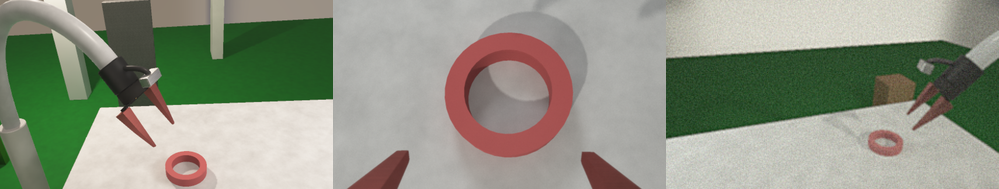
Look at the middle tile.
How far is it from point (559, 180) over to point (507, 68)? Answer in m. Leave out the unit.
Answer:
0.112
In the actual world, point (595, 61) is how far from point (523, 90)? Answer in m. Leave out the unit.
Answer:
0.074
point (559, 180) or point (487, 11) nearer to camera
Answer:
point (559, 180)
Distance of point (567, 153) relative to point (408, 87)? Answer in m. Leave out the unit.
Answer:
0.162
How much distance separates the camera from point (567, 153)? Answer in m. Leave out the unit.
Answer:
0.249
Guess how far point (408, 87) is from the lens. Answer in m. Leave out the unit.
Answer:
0.275
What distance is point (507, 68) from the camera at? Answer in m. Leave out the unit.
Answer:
0.275
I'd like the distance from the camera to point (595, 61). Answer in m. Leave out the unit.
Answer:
0.272
